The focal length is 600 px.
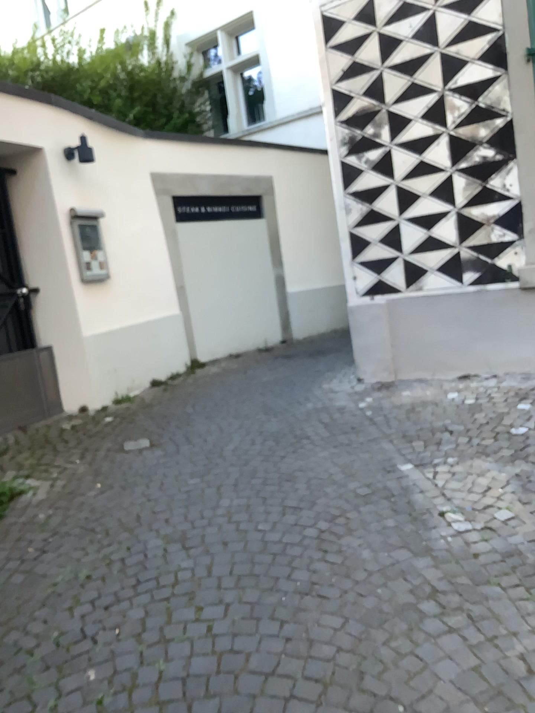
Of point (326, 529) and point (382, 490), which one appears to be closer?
point (326, 529)

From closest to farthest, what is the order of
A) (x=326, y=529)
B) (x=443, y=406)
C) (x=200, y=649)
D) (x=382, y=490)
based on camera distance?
(x=200, y=649) < (x=326, y=529) < (x=382, y=490) < (x=443, y=406)

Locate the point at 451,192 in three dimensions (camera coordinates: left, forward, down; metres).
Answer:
(-1.29, 4.20, -1.09)

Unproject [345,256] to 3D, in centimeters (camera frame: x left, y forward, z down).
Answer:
(-64, 484, -74)

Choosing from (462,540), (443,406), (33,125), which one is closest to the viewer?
(462,540)

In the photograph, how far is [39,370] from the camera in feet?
15.6

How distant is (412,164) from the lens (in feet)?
14.2

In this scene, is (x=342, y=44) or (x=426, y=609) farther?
(x=342, y=44)

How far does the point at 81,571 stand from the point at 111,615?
38 centimetres

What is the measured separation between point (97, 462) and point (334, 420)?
5.13 feet

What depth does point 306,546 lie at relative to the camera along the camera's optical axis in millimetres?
2482

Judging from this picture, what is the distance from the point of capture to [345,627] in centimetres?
196

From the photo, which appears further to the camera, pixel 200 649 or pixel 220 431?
pixel 220 431

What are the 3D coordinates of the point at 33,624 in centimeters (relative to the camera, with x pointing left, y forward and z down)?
(82, 212, 97)

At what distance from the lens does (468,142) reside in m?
4.07

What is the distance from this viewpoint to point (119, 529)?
110 inches

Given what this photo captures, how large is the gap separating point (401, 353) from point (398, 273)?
0.63 m

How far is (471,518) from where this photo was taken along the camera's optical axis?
2555 mm

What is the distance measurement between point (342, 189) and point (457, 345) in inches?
58.8

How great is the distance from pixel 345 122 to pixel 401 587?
3527 mm

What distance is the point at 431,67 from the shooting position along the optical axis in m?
4.11

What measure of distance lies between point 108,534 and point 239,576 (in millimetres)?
761

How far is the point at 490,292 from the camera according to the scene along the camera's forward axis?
13.8 feet
